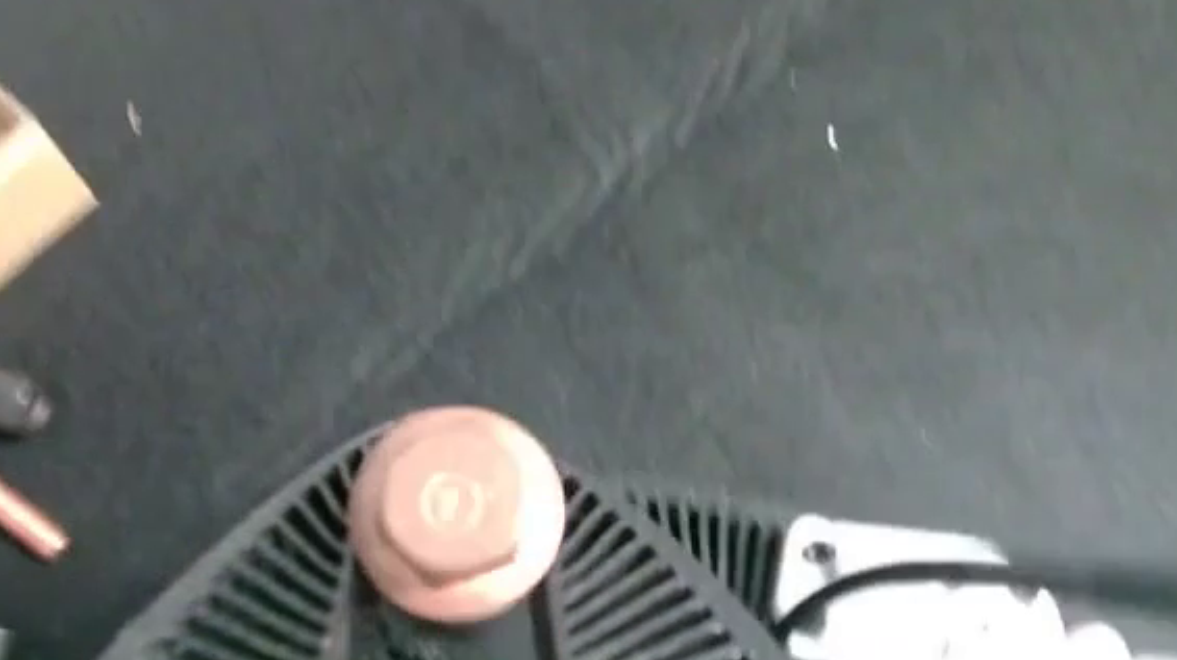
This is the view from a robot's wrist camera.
Query: Toward the cardboard box seen at (7,192): does the copper-coloured hex-head bolt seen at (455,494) go closer to the camera or farther from the camera?
(a) farther (b) closer
Result: a
Query: Toward which side of the frame must the cardboard box seen at (7,192) be moved to get to the copper-coloured hex-head bolt? Select left or right.
(a) left (b) right
Result: b
Query: Judging by the image, which way, down or up, should the copper-coloured hex-head bolt go to reach the cardboard box seen at (7,192)?
(a) up (b) down
Result: a
Query: Does the copper-coloured hex-head bolt measure under 1 cm across?
(a) No (b) Yes
Result: a
